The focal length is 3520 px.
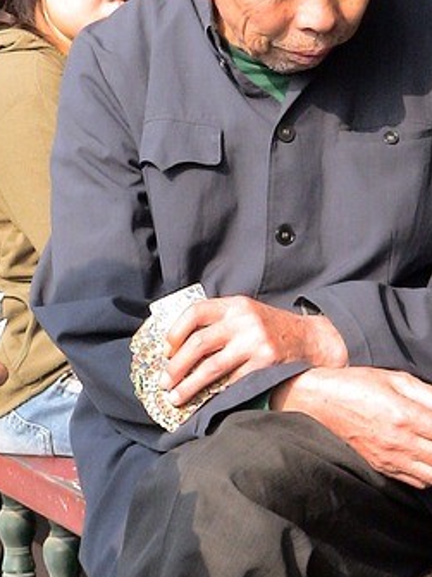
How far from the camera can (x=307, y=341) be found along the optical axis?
15.3ft

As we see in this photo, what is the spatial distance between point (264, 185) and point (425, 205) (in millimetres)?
228

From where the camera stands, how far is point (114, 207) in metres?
4.90

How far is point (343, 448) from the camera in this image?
14.8 ft

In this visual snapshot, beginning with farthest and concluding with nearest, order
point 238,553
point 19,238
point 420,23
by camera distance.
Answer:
point 19,238, point 420,23, point 238,553

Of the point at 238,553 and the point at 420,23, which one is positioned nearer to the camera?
the point at 238,553

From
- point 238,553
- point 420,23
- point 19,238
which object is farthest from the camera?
point 19,238

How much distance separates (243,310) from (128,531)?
349 millimetres

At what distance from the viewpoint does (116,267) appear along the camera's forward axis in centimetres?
486

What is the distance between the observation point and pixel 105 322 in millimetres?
4784

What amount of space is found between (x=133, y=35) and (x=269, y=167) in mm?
342

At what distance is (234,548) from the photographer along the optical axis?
13.9 ft

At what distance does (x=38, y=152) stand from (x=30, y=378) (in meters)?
0.40

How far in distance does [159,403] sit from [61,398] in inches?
48.9

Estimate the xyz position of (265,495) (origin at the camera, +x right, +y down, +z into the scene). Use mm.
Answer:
(61, 253, 4318)

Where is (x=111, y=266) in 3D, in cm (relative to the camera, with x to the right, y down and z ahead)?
(-14, -3, 486)

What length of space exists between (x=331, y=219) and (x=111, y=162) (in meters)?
0.33

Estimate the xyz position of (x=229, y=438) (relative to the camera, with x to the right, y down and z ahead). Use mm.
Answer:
(17, 186, 4391)

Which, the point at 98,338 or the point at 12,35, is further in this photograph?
the point at 12,35

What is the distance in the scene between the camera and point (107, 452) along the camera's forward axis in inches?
193

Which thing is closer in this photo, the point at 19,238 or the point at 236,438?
the point at 236,438

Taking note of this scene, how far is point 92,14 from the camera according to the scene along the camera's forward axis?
21.1ft

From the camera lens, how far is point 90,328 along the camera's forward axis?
480 centimetres
